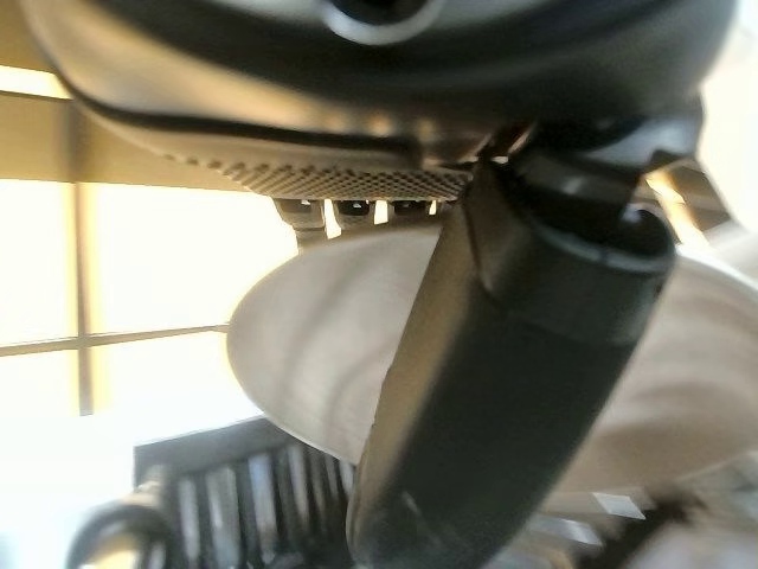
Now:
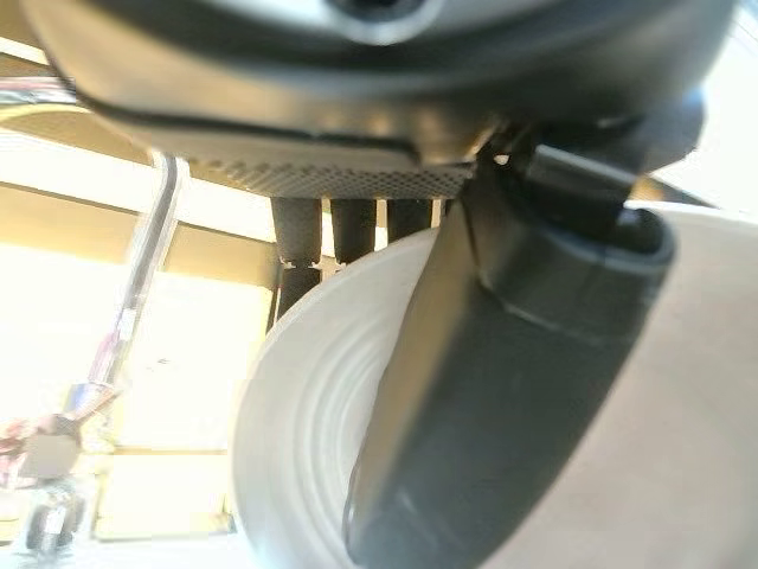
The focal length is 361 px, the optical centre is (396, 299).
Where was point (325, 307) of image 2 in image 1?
moved
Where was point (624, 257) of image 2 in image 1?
on the gripper
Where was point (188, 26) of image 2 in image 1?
on the gripper
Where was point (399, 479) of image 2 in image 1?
moved
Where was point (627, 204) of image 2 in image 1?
on the gripper
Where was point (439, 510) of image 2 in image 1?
moved
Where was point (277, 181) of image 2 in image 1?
on the gripper
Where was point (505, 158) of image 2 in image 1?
on the gripper
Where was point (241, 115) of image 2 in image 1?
on the gripper
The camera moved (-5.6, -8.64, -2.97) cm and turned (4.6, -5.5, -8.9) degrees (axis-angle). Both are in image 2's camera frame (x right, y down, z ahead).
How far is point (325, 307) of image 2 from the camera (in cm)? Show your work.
Match in image 1: it moved, so can't triangulate
Depth by eye ~ 10.7 cm
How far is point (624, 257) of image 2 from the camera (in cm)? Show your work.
Match in image 1: it moves with the camera, so can't triangulate
Depth by eye ~ 5.1 cm
